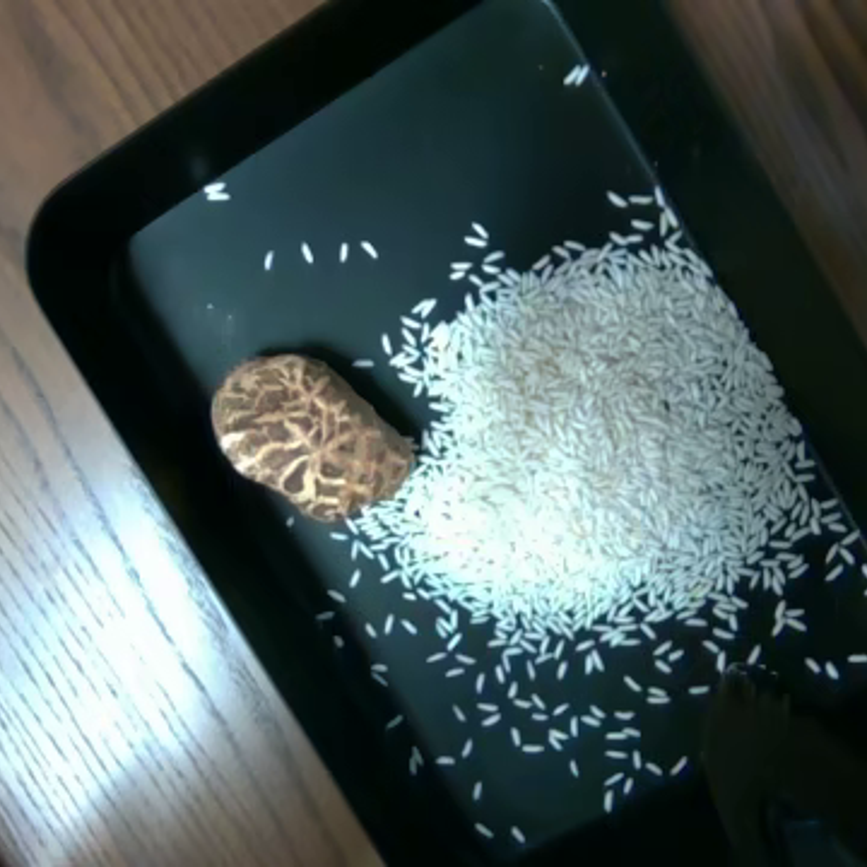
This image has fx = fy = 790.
In the left-right direction, how far is the shallow black tray at (x=164, y=302) from the fingers, in centimeters? Roughly is fine.
6 to the left

How far forward until the jaws are level with the shallow black tray at (x=164, y=302), in centimeters? Roughly is fine.
18

